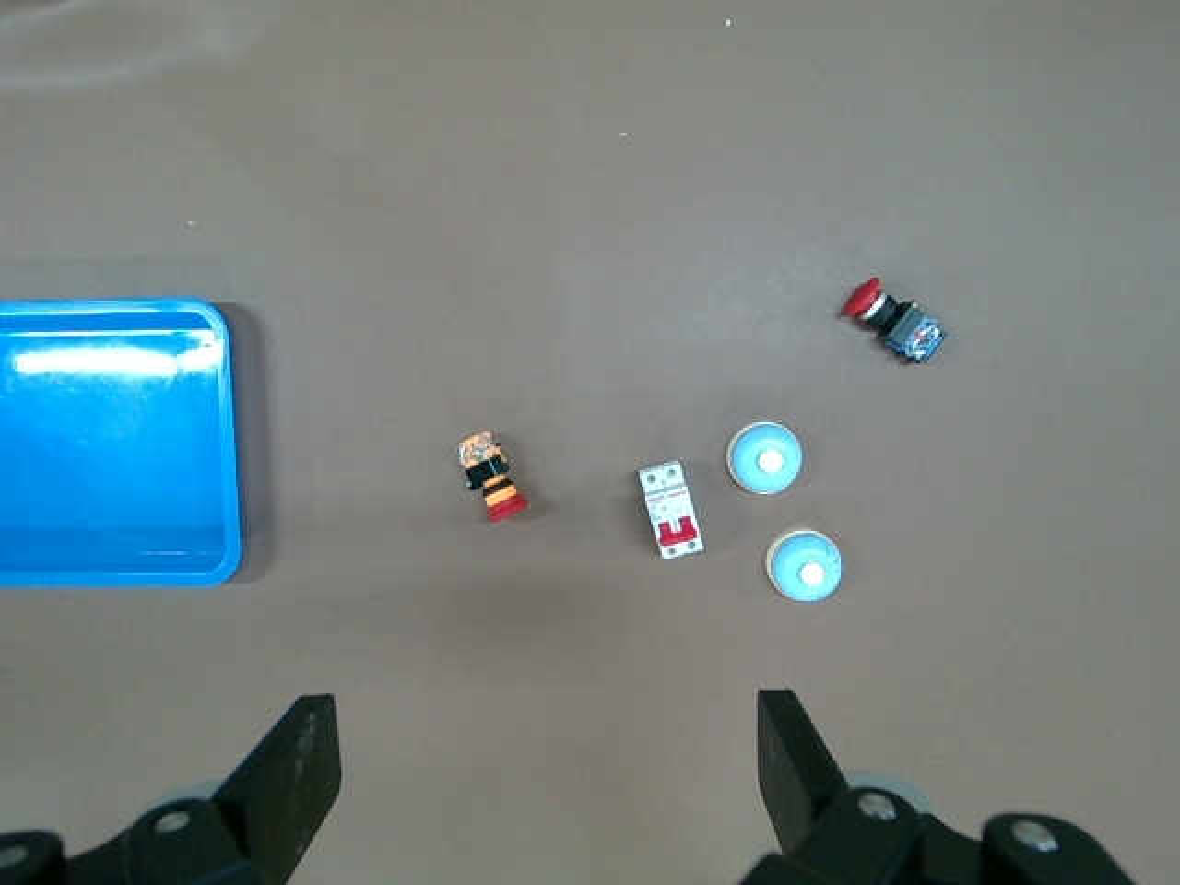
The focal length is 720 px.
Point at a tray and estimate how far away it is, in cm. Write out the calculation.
Location: (117, 388)
Edges: (120, 301), (120, 585)
Apparent size = 585 - 301 = 284 px
True size ≈ 26.0 cm
Depth = focal length * true size / apparent size = 720 * 26.0 / 284 = 65.9 cm
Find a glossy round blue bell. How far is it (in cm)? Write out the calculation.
Location: (764, 456)
Edges: (727, 458), (801, 458)
Apparent size = 801 - 727 = 74 px
True size ≈ 6.2 cm
Depth = focal length * true size / apparent size = 720 * 6.2 / 74 = 60.3 cm
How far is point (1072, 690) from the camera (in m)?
0.63
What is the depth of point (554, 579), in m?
0.66
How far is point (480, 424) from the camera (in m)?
0.65
